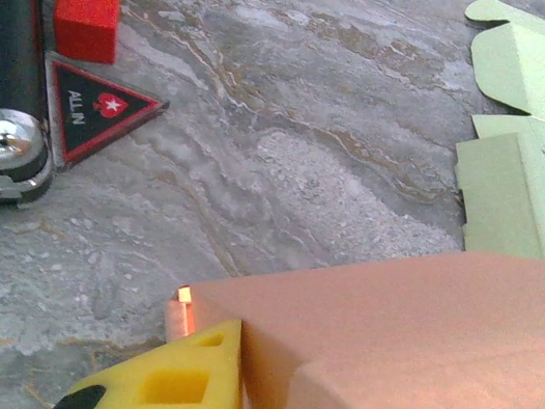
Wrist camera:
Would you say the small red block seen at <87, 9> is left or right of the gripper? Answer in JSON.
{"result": "left"}
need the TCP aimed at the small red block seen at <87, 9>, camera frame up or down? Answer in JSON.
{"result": "up"}
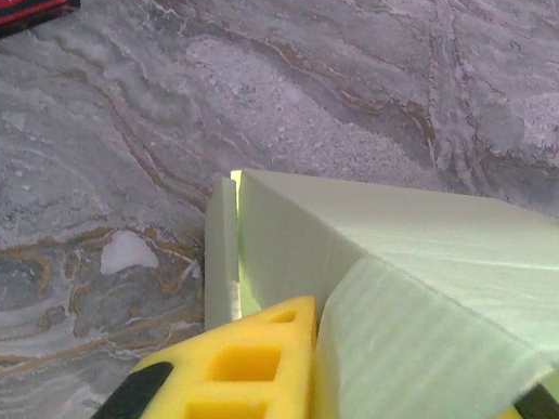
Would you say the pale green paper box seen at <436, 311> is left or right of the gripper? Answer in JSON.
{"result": "right"}
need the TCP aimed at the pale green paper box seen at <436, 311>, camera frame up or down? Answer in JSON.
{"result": "up"}
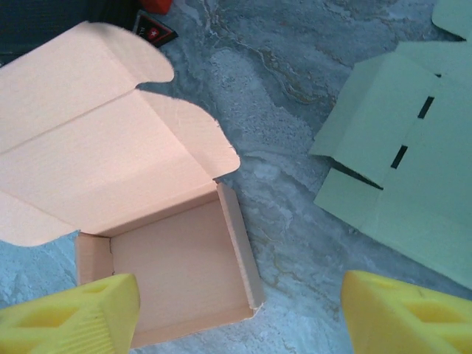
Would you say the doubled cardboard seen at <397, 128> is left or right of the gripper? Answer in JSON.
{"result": "right"}
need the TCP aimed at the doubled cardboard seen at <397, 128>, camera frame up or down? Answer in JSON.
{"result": "up"}
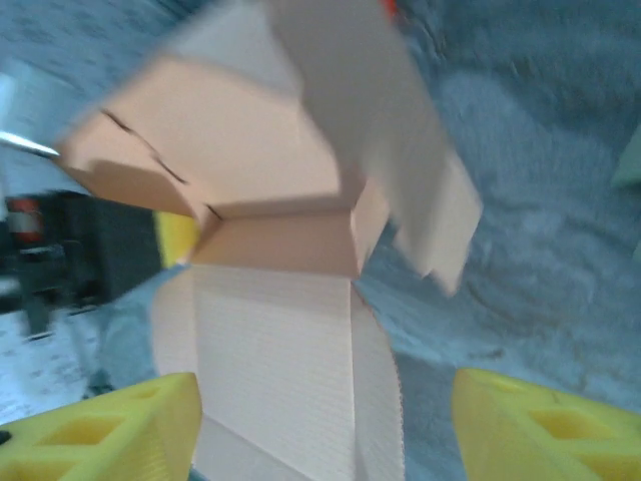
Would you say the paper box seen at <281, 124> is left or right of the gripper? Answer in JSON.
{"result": "left"}
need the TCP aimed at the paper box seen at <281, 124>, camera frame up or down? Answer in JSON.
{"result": "up"}
